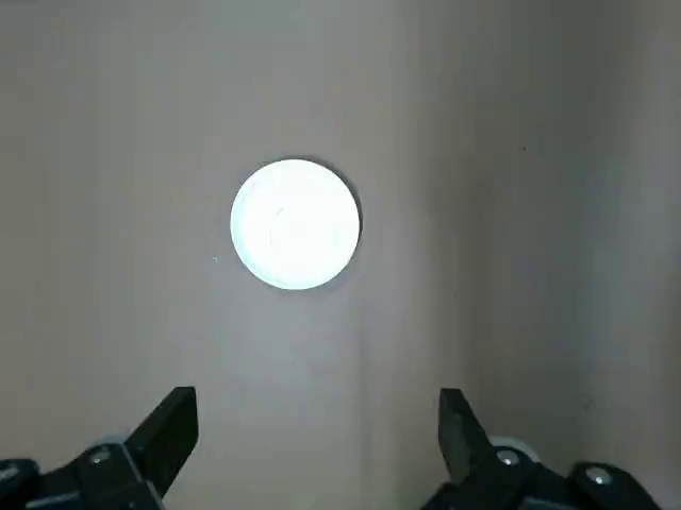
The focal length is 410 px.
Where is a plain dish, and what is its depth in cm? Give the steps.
Position in the image: (297, 224)
Edge pixels: (230, 224), (361, 224)
Size in the image = 361 - 230 = 131 px
Physical size ≈ 18.8 cm
Distance = focal length * physical size / size in the image = 410 * 18.8 / 131 = 58.8 cm
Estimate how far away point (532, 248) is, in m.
0.589
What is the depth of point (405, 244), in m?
0.598
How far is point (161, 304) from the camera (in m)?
0.630
